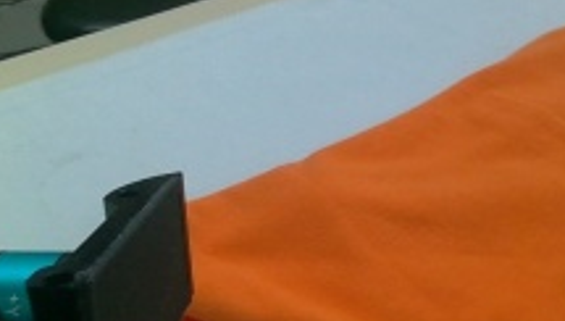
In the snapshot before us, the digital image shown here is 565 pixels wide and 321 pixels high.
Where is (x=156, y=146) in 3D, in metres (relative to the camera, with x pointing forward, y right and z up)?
(0.316, -0.067, 0.007)

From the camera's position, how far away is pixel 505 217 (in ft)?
0.836

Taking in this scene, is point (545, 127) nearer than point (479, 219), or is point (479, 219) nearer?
point (479, 219)

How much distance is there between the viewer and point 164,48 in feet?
1.331

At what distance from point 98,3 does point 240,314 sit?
0.947m

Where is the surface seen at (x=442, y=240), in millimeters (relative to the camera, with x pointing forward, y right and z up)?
(243, 70, -35)

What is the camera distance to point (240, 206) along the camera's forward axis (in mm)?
253

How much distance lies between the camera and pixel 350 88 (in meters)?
0.360

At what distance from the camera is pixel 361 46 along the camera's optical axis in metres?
0.405

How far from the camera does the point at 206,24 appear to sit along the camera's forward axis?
1.417 ft

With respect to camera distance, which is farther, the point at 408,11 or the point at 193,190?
the point at 408,11

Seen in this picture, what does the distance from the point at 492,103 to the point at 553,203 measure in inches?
3.37

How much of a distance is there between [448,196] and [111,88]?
217mm

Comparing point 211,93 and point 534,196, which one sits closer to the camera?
point 534,196

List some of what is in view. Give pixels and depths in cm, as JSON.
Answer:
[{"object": "orange cloth", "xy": [513, 282], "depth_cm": 22.4}]

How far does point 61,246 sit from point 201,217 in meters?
0.064

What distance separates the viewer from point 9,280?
0.077 metres

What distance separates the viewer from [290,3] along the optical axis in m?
0.462
